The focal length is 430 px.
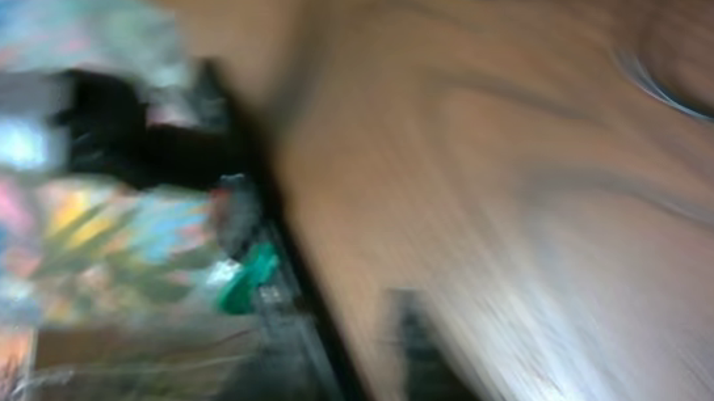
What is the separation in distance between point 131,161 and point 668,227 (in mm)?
350

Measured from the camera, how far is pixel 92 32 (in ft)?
2.53

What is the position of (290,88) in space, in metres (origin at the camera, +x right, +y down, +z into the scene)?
(-0.063, -0.106, 0.396)

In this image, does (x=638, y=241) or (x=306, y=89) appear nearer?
(x=638, y=241)

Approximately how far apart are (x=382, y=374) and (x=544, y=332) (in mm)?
105

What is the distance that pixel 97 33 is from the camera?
77.6 cm

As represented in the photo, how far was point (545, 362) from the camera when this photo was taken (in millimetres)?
196

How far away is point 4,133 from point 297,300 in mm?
241

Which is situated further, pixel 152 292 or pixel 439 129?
pixel 152 292

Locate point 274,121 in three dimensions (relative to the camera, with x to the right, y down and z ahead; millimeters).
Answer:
(-80, -77, 408)

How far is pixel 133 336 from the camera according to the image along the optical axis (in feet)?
4.23

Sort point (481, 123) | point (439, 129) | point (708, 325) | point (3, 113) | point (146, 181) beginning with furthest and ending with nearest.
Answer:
1. point (146, 181)
2. point (3, 113)
3. point (439, 129)
4. point (481, 123)
5. point (708, 325)

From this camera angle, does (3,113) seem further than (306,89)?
No

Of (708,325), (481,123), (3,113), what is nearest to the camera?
(708,325)

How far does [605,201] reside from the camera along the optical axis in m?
0.19

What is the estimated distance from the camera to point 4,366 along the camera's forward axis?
1116 millimetres

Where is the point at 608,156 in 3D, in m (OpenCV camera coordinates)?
(0.109, -0.019, 0.189)

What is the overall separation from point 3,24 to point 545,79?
89.9cm

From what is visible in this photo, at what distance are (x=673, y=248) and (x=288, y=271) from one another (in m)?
0.24

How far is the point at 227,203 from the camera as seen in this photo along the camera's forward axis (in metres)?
0.39

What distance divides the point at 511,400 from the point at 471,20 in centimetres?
20.7

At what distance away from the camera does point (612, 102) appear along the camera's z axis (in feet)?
0.62

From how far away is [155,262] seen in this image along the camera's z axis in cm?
118.3
